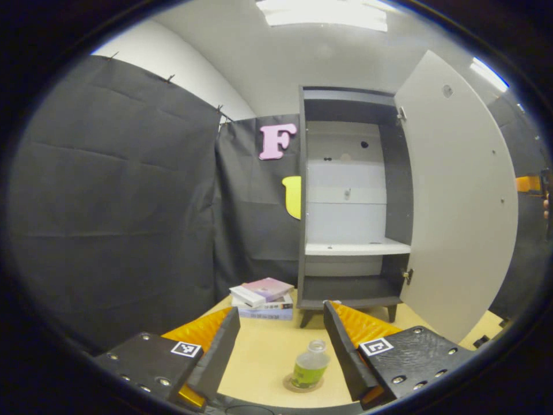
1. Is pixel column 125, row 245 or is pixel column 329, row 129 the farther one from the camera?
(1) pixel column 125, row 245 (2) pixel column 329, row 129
2
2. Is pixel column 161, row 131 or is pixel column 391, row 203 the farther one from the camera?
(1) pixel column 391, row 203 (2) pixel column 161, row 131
2
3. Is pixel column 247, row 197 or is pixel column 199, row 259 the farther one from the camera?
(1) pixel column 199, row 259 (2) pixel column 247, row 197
2
